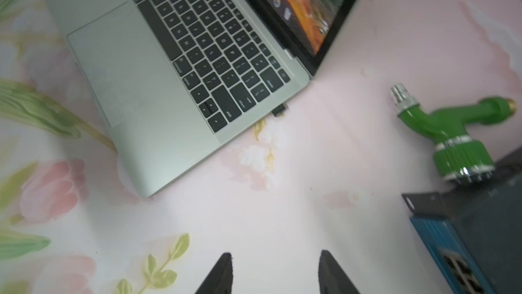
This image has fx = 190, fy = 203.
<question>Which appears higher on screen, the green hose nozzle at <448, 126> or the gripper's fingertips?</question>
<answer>In the picture, the green hose nozzle at <448, 126> appears higher than the gripper's fingertips.</answer>
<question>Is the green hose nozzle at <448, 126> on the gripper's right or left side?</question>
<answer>I'm going with right.</answer>
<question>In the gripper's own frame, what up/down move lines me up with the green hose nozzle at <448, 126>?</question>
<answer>The gripper should go 3 centimetres up.</answer>
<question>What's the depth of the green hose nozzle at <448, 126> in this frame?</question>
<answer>It's roughly 18 centimetres from the lens.</answer>
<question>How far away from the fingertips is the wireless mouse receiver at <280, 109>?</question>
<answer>Looks like 15 centimetres.</answer>
